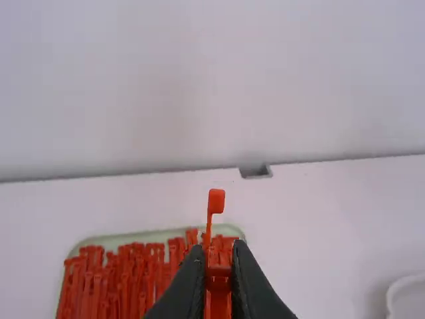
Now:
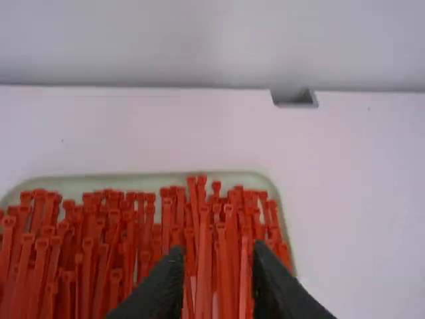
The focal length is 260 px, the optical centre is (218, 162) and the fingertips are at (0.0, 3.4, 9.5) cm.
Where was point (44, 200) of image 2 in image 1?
[94, 252]
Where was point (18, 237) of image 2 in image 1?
[81, 275]
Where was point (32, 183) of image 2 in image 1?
[85, 241]
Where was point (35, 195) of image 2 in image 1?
[88, 249]
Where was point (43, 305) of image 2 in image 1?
[99, 315]
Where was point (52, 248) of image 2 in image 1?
[102, 280]
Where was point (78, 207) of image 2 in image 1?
[115, 255]
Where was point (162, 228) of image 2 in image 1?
[170, 265]
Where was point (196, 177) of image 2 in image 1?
[191, 230]
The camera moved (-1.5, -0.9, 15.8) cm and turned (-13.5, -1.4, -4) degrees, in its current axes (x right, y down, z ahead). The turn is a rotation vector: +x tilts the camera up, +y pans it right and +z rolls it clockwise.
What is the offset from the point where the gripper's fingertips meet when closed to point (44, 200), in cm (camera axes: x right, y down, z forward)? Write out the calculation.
Same point in image 1: (94, 252)
Lens distortion: small
Without the rotation = (94, 252) rotated by (13.5, 1.4, 4) degrees = (104, 179)
Disparity in x = 104 - 44 = 60 px
Pixels from centre = 104 - 218 = -114 px
Depth = (focal length × move right - pixels from centre × move ahead) / disparity = (260 × (-1.5) - (-114) × 15.8) / 60 = (-390 - (-1801.2)) / 60 = 1411.2 / 60 = 23.5 cm
Right of the camera ≈ -15.9 cm
Down from the camera ≈ 3.5 cm
Offset = (right, down, depth) - fingertips = (-15.9, 3.5, 23.5) - (0.0, 3.4, 9.5) = (-15.9, 0.1, 14.0) cm
Between the fingers? no
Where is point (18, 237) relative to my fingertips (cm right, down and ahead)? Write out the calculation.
Same point in image 1: (81, 275)
Lens distortion: small
Without the rotation = (81, 275) rotated by (13.5, 1.4, 4) degrees = (93, 198)
Disparity in x = 93 - 18 = 75 px
Pixels from centre = 93 - 218 = -125 px
Depth = (focal length × move right - pixels from centre × move ahead) / disparity = (260 × (-1.5) - (-125) × 15.8) / 75 = (-390 - (-1975)) / 75 = 1585 / 75 = 21.1 cm
Right of the camera ≈ -16.4 cm
Down from the camera ≈ 6.2 cm
Offset = (right, down, depth) - fingertips = (-16.4, 6.2, 21.1) - (0.0, 3.4, 9.5) = (-16.4, 2.8, 11.6) cm
Between the fingers? no
